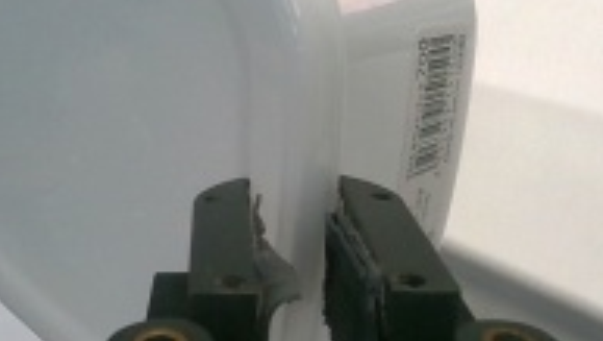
Operator: How far away does point x=407, y=29 sit from the point where this was shot in centimetres? No need to be exact. Just the number.
Robot: 13
Operator: How far away does point x=463, y=220 sit from the point where this was shot in centimetres? No need to be exact. Just the number.
Robot: 20
Operator: What's the camera depth reading for point x=217, y=104 in centimetres? No need to be exact. Just the number.
Robot: 12
Operator: Where along the depth axis is point x=445, y=39, counting from the camera in centimetres? No need to be exact. Just the number.
Robot: 15
